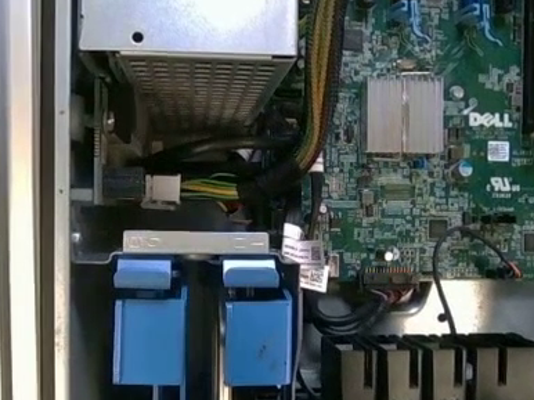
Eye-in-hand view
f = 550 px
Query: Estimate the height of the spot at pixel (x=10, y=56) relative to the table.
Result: It's 0.0 centimeters up.
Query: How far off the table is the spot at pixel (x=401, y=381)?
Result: Its height is 10.6 centimeters.
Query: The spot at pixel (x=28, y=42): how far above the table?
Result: It's 0.0 centimeters up.
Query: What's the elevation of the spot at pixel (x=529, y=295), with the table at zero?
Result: Its height is 2.2 centimeters.
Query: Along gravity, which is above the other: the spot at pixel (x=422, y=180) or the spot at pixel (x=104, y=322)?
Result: It's the spot at pixel (x=104, y=322).
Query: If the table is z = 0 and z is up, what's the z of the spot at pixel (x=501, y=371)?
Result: It's 10.5 centimeters up.
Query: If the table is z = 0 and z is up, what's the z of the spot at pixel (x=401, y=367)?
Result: It's 10.6 centimeters up.
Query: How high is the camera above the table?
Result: The camera is at 32.7 centimeters.
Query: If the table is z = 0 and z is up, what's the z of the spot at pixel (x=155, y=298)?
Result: It's 16.2 centimeters up.
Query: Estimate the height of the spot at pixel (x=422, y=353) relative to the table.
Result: Its height is 10.5 centimeters.
